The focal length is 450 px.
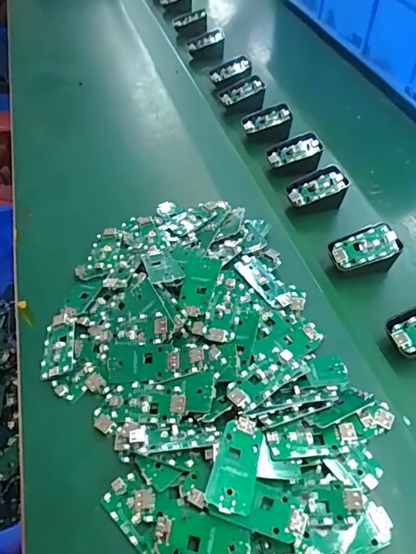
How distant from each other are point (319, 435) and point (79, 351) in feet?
0.71

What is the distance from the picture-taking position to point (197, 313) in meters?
0.40

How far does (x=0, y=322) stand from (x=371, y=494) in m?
0.72

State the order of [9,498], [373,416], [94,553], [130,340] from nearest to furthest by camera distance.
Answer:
1. [94,553]
2. [373,416]
3. [130,340]
4. [9,498]

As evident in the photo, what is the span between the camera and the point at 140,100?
0.73m

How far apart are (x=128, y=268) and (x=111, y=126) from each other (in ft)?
1.16

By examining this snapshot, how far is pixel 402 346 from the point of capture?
0.39m

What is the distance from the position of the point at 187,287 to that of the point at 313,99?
625 millimetres

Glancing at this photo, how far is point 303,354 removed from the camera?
1.263ft

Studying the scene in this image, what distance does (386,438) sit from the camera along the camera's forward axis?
1.136ft

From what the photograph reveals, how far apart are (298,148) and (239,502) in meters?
0.44

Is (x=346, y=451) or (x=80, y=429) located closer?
(x=346, y=451)

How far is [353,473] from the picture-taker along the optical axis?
31.8 centimetres

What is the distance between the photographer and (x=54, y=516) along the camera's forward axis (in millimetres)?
327

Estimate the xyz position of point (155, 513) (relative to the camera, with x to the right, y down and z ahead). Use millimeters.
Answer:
(-37, 166, 314)

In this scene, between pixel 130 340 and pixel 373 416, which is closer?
pixel 373 416

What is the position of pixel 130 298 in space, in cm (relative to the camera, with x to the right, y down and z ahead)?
(-7.2, 2.0, 41.2)

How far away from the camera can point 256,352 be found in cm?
37.7

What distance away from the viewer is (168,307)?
15.72 inches

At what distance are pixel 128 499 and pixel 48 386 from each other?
0.12 metres

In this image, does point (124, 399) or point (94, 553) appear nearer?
point (94, 553)

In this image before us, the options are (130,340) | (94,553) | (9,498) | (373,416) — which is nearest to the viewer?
(94,553)

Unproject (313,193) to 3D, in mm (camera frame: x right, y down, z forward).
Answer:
(125, -99, 528)
